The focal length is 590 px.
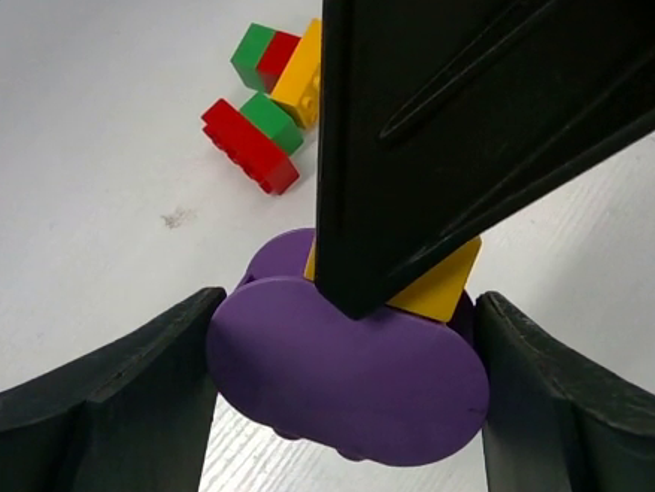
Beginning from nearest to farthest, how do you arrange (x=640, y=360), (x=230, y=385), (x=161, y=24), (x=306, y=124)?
(x=230, y=385) → (x=640, y=360) → (x=306, y=124) → (x=161, y=24)

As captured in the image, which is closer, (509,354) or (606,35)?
(606,35)

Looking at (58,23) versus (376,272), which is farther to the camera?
(58,23)

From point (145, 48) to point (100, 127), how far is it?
0.07 m

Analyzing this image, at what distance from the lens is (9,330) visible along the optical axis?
388 mm

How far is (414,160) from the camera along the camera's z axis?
0.311 ft

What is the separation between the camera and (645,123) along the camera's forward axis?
8.2 cm

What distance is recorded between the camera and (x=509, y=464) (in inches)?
4.12

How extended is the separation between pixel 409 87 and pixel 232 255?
0.29m

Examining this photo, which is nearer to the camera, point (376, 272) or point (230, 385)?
point (376, 272)

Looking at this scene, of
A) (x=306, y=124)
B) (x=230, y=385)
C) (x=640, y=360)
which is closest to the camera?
(x=230, y=385)

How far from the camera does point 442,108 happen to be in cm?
9.0

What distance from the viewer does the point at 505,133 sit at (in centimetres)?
9.1

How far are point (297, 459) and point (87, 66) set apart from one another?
32.2cm

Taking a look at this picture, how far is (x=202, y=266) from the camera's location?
0.37 meters

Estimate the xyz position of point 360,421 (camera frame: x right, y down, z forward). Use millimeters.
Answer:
(7, 37, 123)

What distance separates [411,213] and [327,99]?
0.02m

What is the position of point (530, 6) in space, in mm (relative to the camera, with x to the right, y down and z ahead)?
(29, -34, 81)

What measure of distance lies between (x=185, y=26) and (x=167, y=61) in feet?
0.10

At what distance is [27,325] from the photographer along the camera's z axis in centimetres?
38.6

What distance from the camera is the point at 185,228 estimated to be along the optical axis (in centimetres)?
38.4

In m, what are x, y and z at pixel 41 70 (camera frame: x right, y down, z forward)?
(-0.216, -0.133, 0.450)

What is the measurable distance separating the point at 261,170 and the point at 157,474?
0.859 ft
